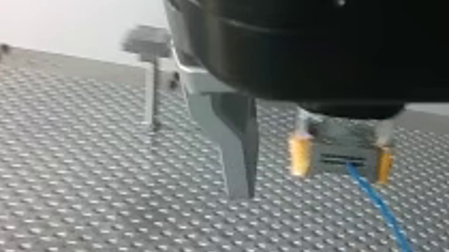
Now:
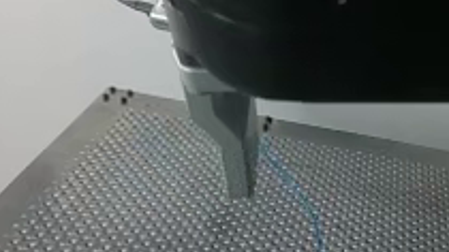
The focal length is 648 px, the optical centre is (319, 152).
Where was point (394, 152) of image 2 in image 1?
hidden
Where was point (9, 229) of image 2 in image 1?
out of view
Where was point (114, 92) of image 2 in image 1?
out of view
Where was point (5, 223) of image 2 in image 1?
out of view
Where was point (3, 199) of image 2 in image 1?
out of view
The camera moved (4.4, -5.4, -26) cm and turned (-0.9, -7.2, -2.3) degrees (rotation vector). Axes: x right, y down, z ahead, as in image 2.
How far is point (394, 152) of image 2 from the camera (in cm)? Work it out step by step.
In image 1: hidden, so can't triangulate
Depth ≈ 107.8 cm
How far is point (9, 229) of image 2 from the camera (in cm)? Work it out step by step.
In image 1: out of view, so can't triangulate
Depth ≈ 77.2 cm
